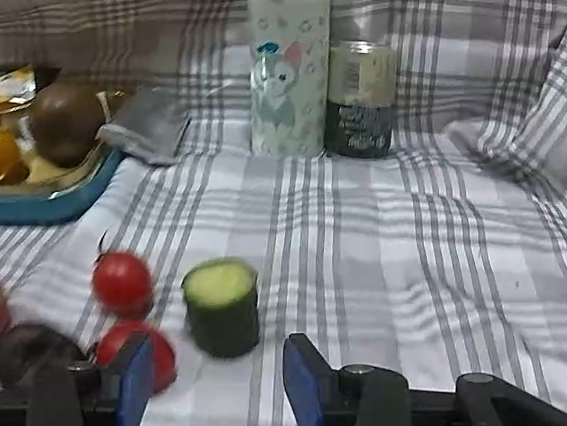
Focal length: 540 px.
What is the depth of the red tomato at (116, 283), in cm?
28.8
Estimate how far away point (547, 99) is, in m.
0.359
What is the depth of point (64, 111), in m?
0.396
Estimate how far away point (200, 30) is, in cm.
49.1
